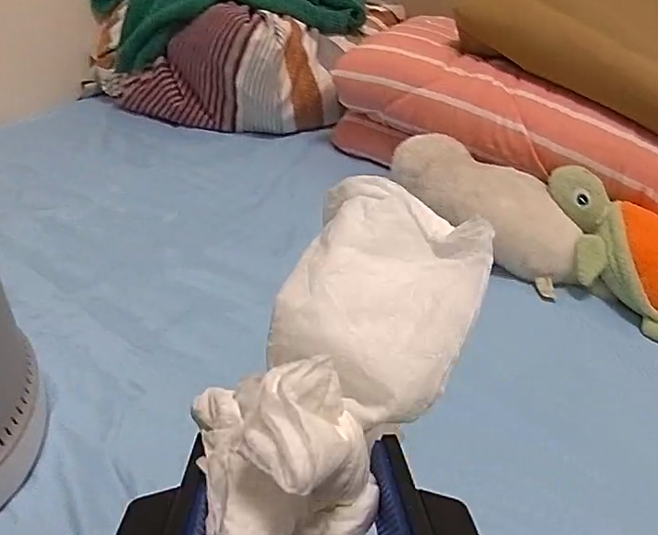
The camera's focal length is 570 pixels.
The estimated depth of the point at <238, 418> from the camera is 10.2 cm.
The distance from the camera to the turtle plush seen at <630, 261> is 60.0 cm.
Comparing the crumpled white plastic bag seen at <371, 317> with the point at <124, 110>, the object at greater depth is the point at <124, 110>.
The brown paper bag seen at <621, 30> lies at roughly 66.2 cm from the camera.
